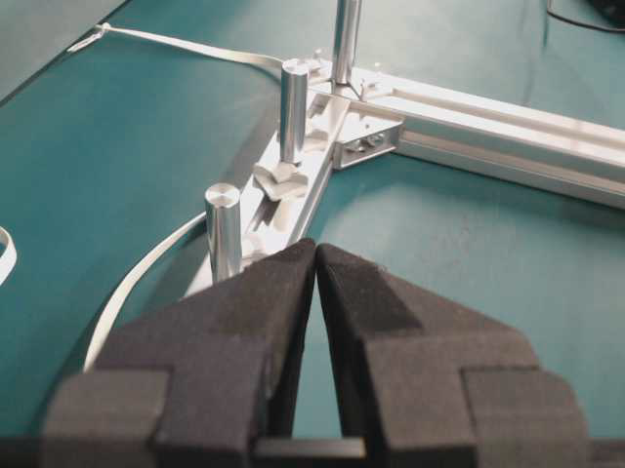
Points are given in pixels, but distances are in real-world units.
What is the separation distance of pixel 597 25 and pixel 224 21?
0.934ft

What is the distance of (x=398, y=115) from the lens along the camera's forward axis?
0.330 metres

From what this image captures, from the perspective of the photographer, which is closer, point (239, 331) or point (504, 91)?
point (239, 331)

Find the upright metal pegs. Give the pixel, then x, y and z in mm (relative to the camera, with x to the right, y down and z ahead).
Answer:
[223,235], at (-28, 2, 220)

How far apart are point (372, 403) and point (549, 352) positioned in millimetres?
207

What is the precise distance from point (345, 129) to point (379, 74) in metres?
0.044

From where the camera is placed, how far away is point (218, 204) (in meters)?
0.212

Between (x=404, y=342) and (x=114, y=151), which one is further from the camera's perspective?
(x=114, y=151)

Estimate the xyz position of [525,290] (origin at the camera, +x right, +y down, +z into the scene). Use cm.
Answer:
(10.6, 2.8, 29.3)

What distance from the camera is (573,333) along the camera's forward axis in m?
0.278

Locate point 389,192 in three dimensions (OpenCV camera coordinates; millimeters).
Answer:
(47, -20, 332)

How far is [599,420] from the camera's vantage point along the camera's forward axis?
0.817ft

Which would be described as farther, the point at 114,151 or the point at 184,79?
the point at 184,79

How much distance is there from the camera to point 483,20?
469mm

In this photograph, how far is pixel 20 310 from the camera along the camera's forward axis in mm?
267

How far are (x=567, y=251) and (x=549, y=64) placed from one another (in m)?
0.179

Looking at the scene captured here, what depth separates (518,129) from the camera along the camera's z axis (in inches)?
12.81

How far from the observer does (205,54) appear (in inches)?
16.19
